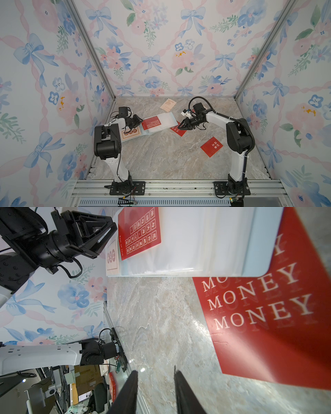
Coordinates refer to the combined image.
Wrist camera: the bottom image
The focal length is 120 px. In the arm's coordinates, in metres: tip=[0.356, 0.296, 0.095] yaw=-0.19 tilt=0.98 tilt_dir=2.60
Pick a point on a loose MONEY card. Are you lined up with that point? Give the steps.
Loose MONEY card: pixel (259, 323)
Going straight down, the gripper lands at: (213, 347)
Error right in the picture ~ 0.040 m
Error up in the picture ~ 0.039 m
Picture right, in the arm's axes = (cos(yaw), sin(yaw)) = (cos(-0.19), sin(-0.19)) = (0.982, -0.189)
Picture up, in the arm's axes = (-sin(yaw), cos(yaw)) = (0.189, 0.982)
Move = error right * picture right + error up * picture up = 0.040 * (0.982, -0.189) + 0.039 * (0.189, 0.982) = (0.047, 0.031) m
Target = tip + move = (0.356, 0.296) + (0.047, 0.031) = (0.403, 0.327) m
Distance to move = sqrt(0.047**2 + 0.031**2) = 0.056 m
Lined up (within 0.02 m)? 0.056 >= 0.02, so no
